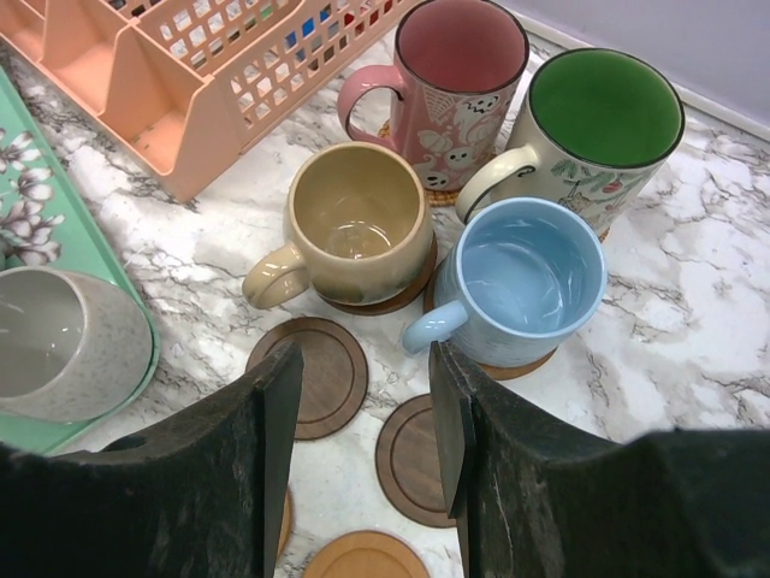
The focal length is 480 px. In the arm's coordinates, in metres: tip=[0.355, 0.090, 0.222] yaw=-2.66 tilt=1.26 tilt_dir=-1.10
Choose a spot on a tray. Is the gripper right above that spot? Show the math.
Tray: pixel (24, 181)
Spot straight below the gripper: (362, 424)
Error right in the image ≈ -0.284 m
Error up in the image ≈ 0.196 m
Image right, in the arm's axes = (cos(yaw), sin(yaw)) = (cos(-2.66), sin(-2.66)) = (-0.886, -0.463)
Image up, in the arm's axes = (-sin(yaw), cos(yaw)) = (0.463, -0.886)
Move = error right × image right + error up × image up = -0.284 × (-0.886, -0.463) + 0.196 × (0.463, -0.886) = (0.342, -0.042) m
New position = tip + move = (0.355, 0.090) + (0.342, -0.042) = (0.697, 0.048) m
Length of the move = √(0.342² + (-0.042)²) = 0.345 m
Lined up (within 0.02 m)? 0.345 ≥ 0.02, so no
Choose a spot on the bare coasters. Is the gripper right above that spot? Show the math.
Bare coasters: pixel (317, 372)
Spot straight below the gripper: (362, 424)
Error right in the image ≈ -0.034 m
Error up in the image ≈ 0.037 m
Image right, in the arm's axes = (cos(yaw), sin(yaw)) = (cos(-2.66), sin(-2.66)) = (-0.886, -0.463)
Image up, in the arm's axes = (-sin(yaw), cos(yaw)) = (0.463, -0.886)
Move = error right × image right + error up × image up = -0.034 × (-0.886, -0.463) + 0.037 × (0.463, -0.886) = (0.047, -0.017) m
New position = tip + move = (0.355, 0.090) + (0.047, -0.017) = (0.402, 0.073) m
Length of the move = √(0.047² + (-0.017)²) = 0.050 m
Lined up (within 0.02 m)? 0.050 ≥ 0.02, so no
